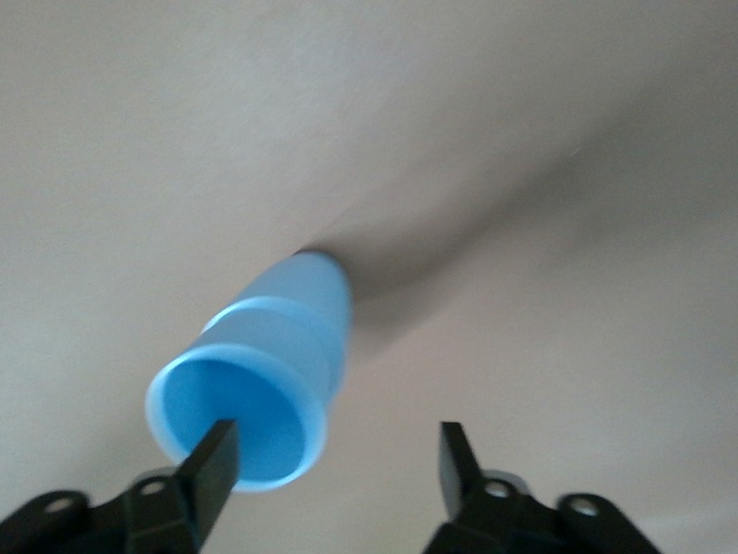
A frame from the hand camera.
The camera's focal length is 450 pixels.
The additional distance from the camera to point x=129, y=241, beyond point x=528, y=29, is 7.9 centimeters.
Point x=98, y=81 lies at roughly 29.6 centimeters from the camera.
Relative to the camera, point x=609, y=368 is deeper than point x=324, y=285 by 6.9 centimeters.
